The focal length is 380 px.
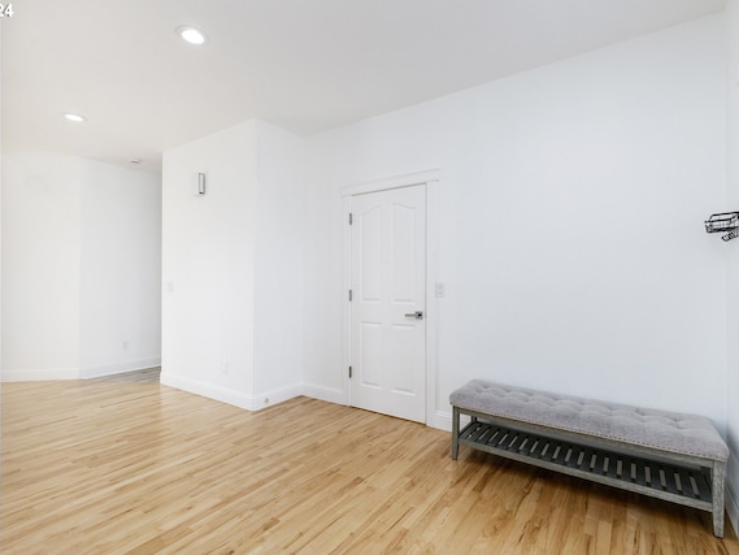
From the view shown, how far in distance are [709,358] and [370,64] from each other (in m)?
2.84

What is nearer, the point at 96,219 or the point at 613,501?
the point at 613,501

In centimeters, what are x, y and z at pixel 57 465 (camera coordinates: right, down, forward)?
(-211, 127, 258)

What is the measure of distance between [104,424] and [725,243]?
4.70 m

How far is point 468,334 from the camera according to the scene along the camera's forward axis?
10.0 feet

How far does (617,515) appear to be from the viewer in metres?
2.02

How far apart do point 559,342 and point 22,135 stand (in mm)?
5580

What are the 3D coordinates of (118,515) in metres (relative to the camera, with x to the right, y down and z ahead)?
(-1.34, 1.27, 2.04)

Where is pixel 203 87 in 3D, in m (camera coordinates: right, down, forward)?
(-1.32, -1.51, 3.04)

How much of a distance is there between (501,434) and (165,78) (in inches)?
142

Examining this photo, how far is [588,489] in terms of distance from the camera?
2.28 metres

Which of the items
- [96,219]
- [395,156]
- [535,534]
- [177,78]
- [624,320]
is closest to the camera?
[535,534]

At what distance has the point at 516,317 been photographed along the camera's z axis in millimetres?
2836

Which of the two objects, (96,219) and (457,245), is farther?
(96,219)

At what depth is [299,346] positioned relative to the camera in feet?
13.6

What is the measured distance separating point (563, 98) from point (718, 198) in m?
1.14

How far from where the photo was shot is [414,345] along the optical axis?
3.38 metres

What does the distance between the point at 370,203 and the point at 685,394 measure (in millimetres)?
2706

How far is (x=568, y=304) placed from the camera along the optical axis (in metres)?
2.63

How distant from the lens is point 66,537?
6.15ft

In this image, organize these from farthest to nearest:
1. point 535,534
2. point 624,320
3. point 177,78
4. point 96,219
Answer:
point 96,219 > point 177,78 > point 624,320 > point 535,534

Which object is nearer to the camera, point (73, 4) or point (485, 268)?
point (73, 4)

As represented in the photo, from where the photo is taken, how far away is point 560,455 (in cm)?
237
